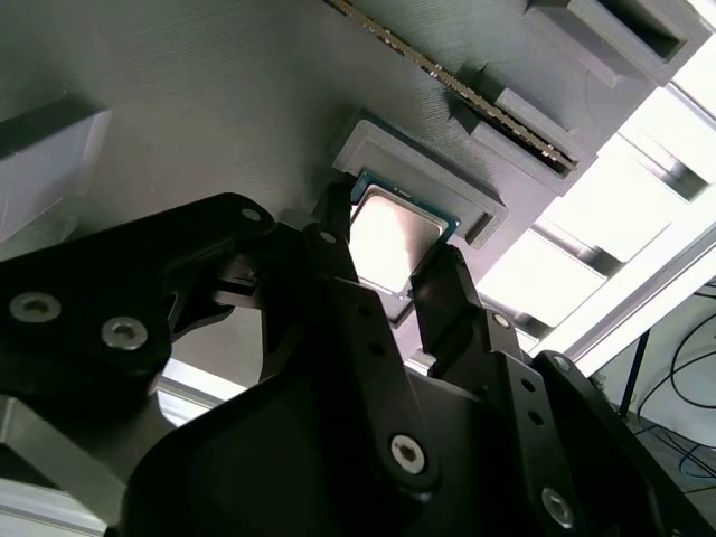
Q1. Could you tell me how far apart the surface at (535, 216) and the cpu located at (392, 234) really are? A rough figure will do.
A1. Approx. 5 cm

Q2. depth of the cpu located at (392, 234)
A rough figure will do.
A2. Approx. 15 cm

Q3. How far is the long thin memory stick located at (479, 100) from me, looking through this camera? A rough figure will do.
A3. Approx. 11 cm

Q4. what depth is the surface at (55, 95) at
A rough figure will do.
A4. Approx. 14 cm

